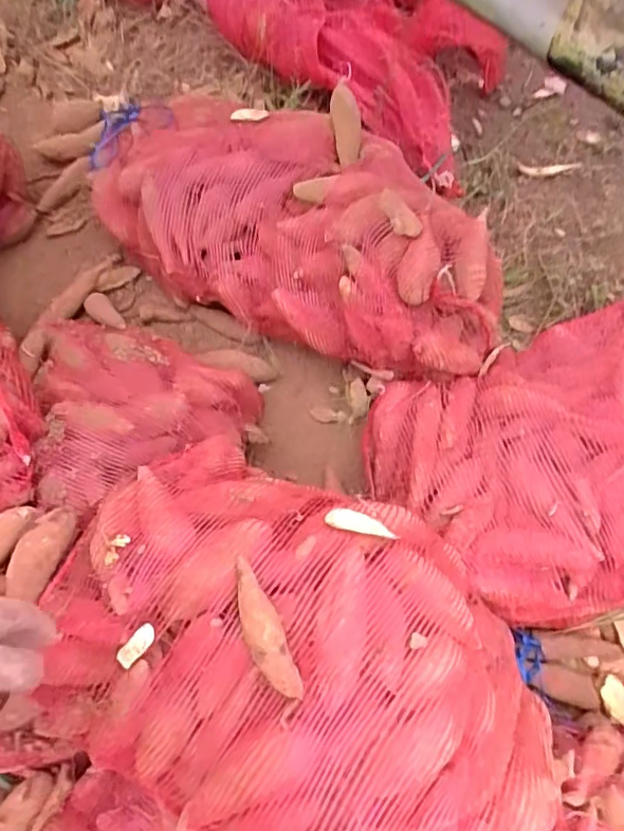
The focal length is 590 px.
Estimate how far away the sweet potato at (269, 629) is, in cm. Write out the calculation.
Edges: (239, 557), (288, 699)
True span ~ 15.3 cm
Span in pixels = sqrt((288 - 239)**2 + (699 - 557)**2) = 150 px
Depth = focal length * true span / span in pixels = 590 * 15.3 / 150 = 60.2 cm
